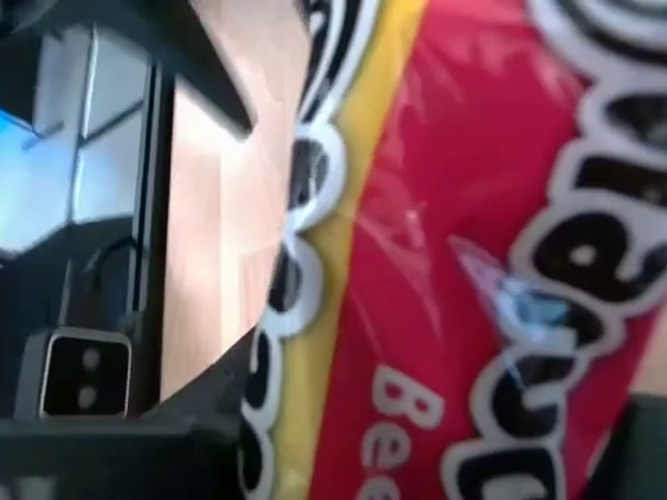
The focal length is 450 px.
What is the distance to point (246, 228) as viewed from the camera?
231 millimetres

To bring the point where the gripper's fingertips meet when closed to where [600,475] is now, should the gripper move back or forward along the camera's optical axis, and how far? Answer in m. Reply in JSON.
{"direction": "back", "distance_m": 0.066}

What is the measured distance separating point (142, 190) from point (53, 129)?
2.446 meters

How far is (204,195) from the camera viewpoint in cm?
25.7

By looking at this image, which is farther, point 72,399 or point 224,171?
point 224,171

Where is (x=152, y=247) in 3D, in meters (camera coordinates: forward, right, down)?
(0.266, -0.111, -0.001)

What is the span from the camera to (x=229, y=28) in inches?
11.37

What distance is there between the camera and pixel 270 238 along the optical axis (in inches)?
8.64

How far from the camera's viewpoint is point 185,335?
23.4 centimetres

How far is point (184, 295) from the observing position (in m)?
0.243

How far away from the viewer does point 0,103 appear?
227.1 cm

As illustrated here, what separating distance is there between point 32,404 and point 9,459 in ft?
0.652

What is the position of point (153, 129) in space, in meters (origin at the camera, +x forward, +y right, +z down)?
(0.303, -0.125, -0.084)

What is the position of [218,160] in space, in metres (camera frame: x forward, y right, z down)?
(0.258, -0.067, -0.052)

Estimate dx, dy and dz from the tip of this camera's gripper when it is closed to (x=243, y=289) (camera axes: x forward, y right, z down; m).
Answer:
(0.110, -0.046, 0.001)

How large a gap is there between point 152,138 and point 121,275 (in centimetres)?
10.1

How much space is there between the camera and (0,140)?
2604 mm

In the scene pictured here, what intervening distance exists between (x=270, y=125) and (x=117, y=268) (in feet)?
0.409

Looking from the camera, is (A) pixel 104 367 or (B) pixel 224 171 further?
(B) pixel 224 171

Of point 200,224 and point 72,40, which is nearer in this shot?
point 200,224

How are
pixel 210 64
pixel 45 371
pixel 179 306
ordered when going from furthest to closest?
1. pixel 179 306
2. pixel 45 371
3. pixel 210 64

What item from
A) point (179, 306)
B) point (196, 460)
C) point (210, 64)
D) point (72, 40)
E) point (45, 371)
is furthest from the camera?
point (72, 40)

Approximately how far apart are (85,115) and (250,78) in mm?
2226

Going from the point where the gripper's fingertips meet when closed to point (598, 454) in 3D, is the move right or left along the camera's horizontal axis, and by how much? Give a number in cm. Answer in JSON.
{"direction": "right", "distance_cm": 2.3}

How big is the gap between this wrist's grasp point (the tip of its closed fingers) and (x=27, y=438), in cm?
8.1

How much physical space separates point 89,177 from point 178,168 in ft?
6.274

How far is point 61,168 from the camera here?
2.080 metres
